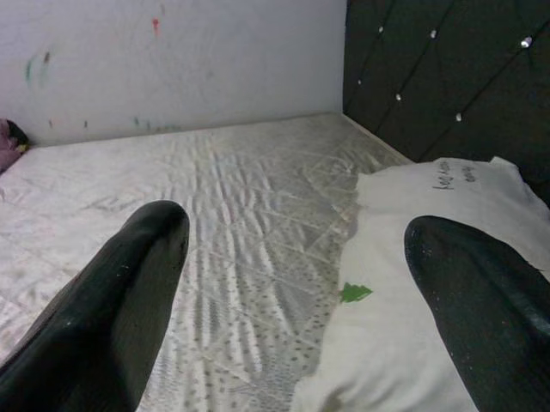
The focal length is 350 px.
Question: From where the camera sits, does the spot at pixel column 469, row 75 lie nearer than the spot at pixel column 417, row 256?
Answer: No

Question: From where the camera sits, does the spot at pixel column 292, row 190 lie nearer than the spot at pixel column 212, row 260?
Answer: No

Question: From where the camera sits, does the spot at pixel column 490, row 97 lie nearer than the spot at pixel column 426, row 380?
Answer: No

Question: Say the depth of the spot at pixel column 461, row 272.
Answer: 3.1 inches

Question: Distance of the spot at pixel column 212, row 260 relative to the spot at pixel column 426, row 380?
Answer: 18.3 inches

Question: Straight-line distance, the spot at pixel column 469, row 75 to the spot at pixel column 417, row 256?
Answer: 34.2 inches

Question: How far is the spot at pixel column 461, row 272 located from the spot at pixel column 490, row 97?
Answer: 33.0 inches

